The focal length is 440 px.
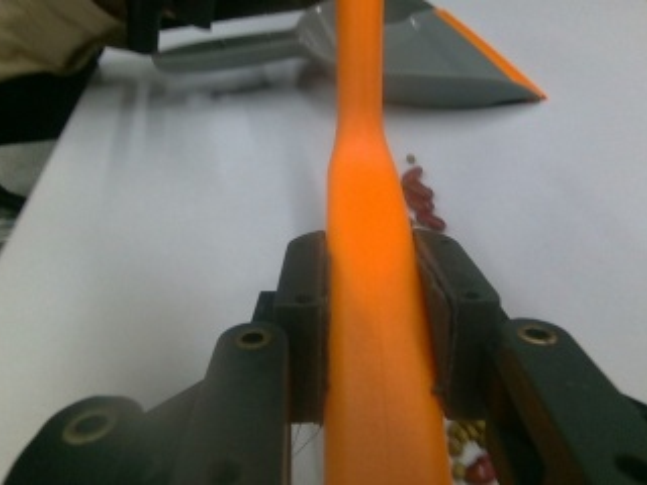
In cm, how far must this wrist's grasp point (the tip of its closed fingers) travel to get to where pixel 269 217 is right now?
12.9

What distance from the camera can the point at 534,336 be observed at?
70 mm

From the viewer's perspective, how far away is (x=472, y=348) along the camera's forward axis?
0.075m

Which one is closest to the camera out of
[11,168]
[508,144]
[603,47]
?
[508,144]

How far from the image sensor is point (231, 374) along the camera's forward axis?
6.2 centimetres

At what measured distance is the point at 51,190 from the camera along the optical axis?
274 mm

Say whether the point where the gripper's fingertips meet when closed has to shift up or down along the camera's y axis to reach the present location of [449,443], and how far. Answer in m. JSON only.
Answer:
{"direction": "down", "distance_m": 0.056}

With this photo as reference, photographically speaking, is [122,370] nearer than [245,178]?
Yes

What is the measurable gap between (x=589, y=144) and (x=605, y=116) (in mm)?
35

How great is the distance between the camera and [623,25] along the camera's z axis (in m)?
0.355

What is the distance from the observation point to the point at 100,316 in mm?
199

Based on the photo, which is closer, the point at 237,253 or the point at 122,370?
the point at 122,370

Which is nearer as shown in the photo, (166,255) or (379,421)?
(379,421)

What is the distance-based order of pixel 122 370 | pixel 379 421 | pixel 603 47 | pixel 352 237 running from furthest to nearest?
pixel 603 47
pixel 122 370
pixel 352 237
pixel 379 421

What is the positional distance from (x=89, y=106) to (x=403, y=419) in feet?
1.221

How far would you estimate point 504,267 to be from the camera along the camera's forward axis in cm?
19.2

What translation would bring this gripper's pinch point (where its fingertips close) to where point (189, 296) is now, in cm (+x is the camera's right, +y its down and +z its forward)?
(-7.2, 1.6, 8.9)

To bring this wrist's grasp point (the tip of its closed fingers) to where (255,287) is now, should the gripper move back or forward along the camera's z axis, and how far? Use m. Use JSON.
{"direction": "forward", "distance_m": 0.087}

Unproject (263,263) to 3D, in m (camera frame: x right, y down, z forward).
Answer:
(-0.028, 0.010, 0.210)

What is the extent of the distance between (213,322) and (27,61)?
27.7 centimetres

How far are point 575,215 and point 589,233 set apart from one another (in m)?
0.013

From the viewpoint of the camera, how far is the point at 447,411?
0.079 meters

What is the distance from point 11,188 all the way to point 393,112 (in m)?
1.657

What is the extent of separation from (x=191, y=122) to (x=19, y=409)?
0.212 meters

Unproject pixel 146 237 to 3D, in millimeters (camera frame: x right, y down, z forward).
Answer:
(-94, -3, 233)

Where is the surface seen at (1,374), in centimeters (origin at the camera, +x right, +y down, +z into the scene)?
(-13.4, 5.5, 18.3)

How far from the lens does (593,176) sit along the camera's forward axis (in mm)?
228
